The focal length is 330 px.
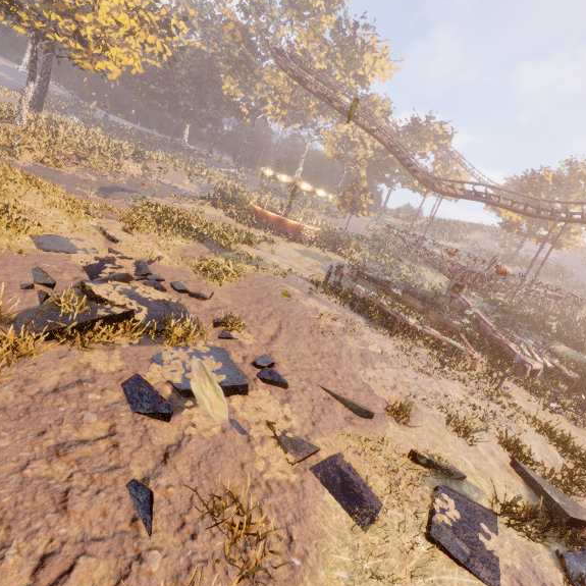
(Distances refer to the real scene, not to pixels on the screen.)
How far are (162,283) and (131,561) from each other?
793 cm

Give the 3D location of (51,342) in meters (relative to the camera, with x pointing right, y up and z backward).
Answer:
(-4.42, -0.91, -6.18)

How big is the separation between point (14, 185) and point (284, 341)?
36.7 feet

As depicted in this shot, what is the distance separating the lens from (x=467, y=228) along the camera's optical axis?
66.4 m

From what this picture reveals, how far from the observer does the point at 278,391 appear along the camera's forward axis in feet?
23.8

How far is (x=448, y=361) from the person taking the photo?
38.1 ft

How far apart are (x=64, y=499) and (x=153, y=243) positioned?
418 inches

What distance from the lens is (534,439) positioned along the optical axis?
877 cm

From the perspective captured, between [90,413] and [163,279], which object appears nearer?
[90,413]

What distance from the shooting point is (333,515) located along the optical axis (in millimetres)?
4883

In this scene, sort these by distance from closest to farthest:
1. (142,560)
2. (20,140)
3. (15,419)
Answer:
1. (142,560)
2. (15,419)
3. (20,140)

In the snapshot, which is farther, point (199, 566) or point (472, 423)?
point (472, 423)

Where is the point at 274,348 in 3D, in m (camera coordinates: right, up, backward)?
(-0.49, -1.51, -9.10)

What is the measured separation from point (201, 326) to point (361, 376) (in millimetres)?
4628

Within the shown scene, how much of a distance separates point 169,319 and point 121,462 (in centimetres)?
374

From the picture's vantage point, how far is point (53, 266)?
29.4 ft

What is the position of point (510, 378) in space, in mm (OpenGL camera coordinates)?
(8856, -3473, -13113)

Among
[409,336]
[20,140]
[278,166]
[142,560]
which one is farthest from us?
[278,166]

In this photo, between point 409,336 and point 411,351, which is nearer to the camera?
point 411,351

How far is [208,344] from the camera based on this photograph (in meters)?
8.03

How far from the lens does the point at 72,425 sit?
4.78 m

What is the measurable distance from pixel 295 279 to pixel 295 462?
10.8 meters

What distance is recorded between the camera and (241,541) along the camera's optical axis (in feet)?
13.5
